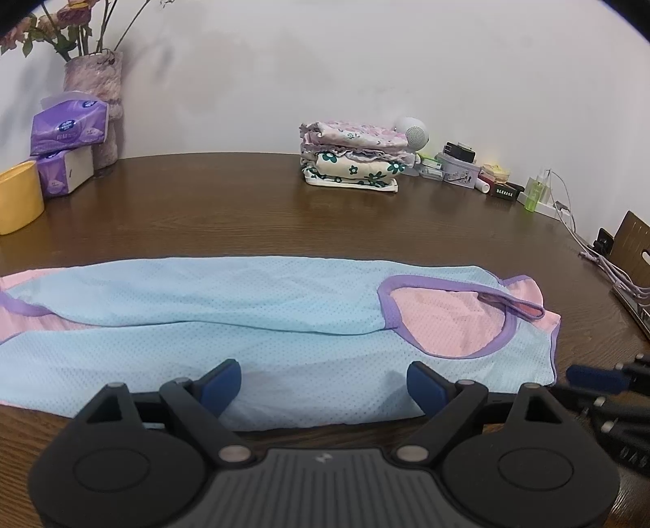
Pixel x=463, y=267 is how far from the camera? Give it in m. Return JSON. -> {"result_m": 0.288}
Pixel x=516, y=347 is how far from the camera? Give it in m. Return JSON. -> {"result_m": 0.207}
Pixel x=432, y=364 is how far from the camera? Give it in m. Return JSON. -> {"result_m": 0.182}
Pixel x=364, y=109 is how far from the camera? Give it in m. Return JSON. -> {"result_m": 0.584}
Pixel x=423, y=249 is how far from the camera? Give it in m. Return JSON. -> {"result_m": 0.330}
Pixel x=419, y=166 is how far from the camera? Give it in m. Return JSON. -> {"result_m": 0.643}
